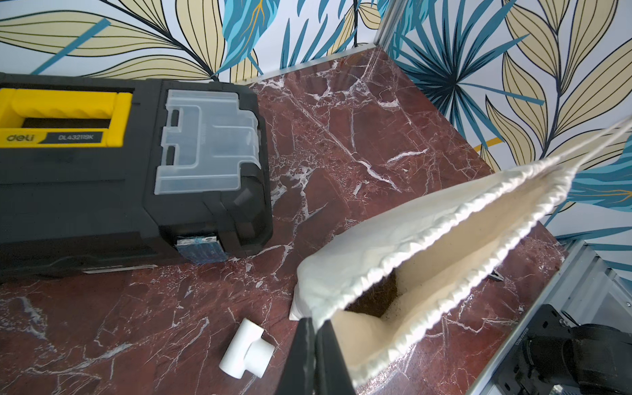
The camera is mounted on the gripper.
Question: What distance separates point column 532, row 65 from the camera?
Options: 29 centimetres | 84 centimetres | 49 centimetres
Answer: 49 centimetres

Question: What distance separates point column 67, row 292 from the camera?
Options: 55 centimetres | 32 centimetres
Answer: 32 centimetres

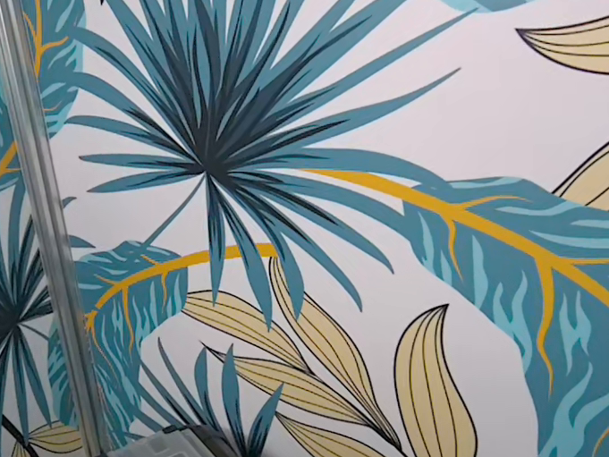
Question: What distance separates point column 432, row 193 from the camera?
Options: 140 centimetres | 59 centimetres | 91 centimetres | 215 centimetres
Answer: 59 centimetres

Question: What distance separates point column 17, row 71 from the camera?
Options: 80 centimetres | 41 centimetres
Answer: 80 centimetres

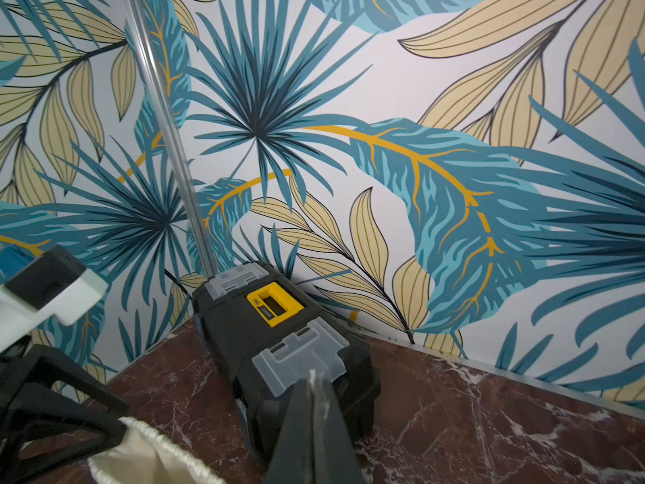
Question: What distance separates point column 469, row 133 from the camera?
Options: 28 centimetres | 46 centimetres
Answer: 46 centimetres

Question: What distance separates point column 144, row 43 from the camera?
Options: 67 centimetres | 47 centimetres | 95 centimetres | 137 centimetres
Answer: 67 centimetres

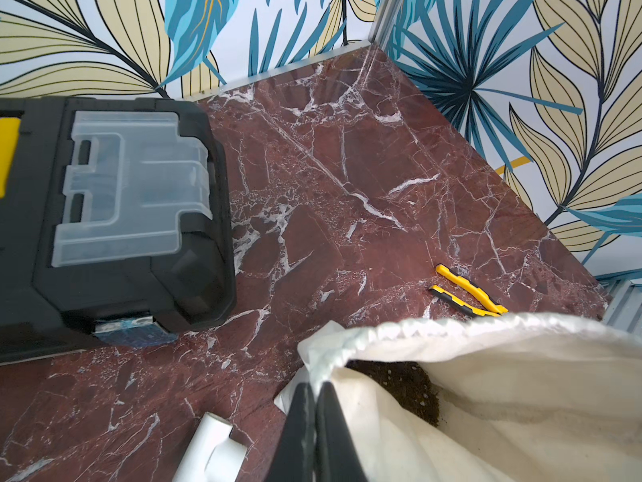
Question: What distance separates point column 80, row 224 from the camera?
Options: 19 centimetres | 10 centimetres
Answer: 19 centimetres

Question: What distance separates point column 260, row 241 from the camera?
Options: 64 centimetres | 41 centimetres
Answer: 41 centimetres

